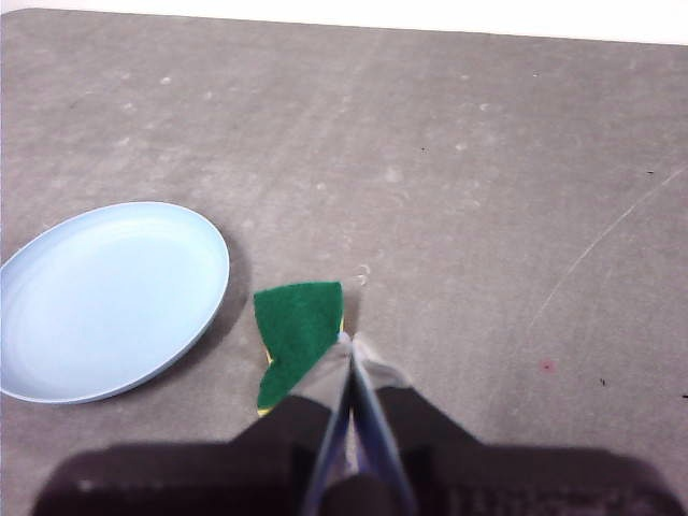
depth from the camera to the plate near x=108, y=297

40.7 cm, roughly.

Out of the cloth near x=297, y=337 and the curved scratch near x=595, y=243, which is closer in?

Closer: the cloth

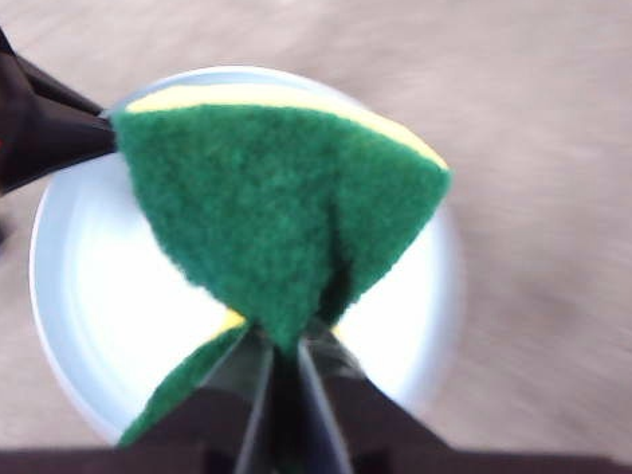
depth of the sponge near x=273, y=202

13.1 cm, roughly.

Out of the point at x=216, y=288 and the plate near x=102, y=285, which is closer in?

Closer: the point at x=216, y=288

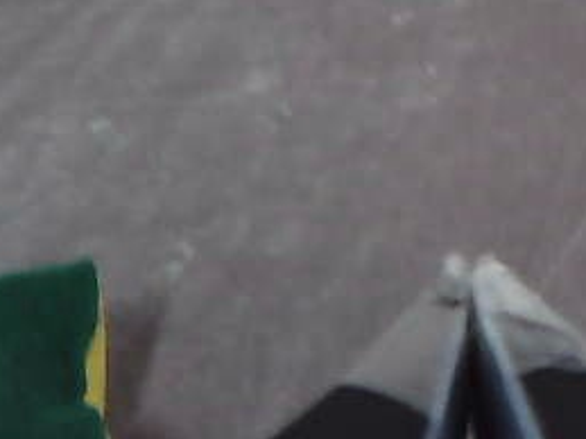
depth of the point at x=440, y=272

36.6 cm, roughly.

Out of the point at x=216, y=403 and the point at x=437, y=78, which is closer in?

Closer: the point at x=216, y=403

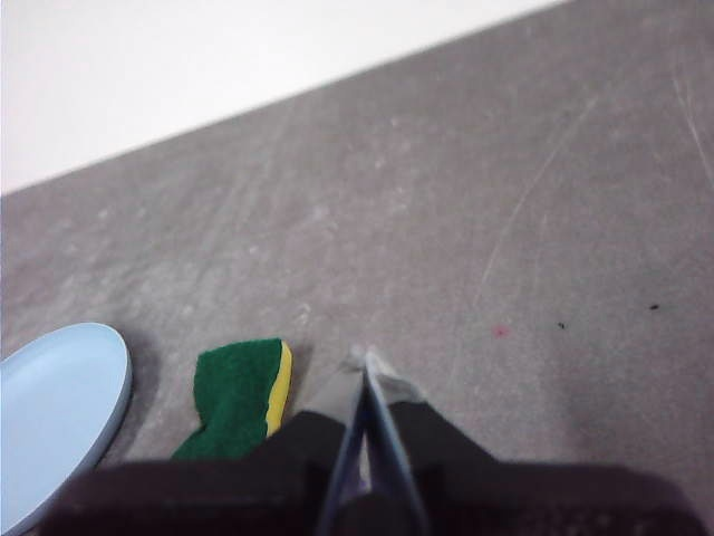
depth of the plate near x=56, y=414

41.7 cm, roughly.

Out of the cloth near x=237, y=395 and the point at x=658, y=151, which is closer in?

Closer: the cloth near x=237, y=395

